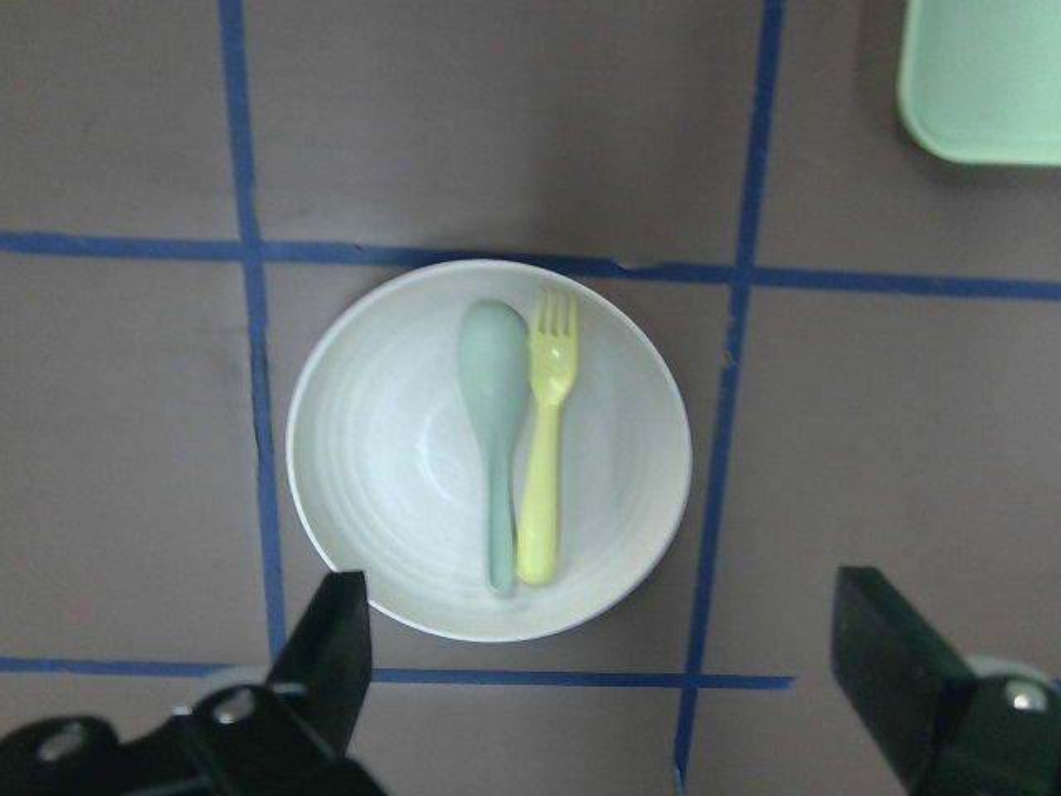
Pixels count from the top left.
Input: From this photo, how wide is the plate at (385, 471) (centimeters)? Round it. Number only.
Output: 20
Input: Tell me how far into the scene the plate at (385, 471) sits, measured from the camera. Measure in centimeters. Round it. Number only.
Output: 40
